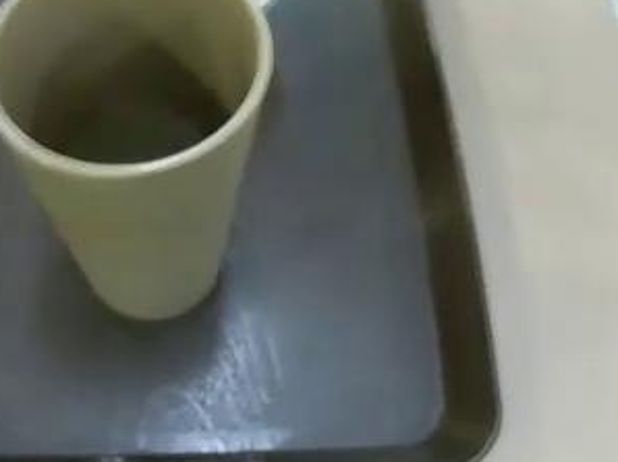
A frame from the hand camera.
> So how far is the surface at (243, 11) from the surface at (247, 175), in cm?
Approx. 16.4 centimetres.
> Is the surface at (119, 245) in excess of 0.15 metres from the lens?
Yep.
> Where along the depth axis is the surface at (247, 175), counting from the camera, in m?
Approx. 0.389 metres.
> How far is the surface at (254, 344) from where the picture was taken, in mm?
Approx. 350 millimetres.
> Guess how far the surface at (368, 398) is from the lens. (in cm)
Approx. 34.6 centimetres.
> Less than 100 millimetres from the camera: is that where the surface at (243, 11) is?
Nope.
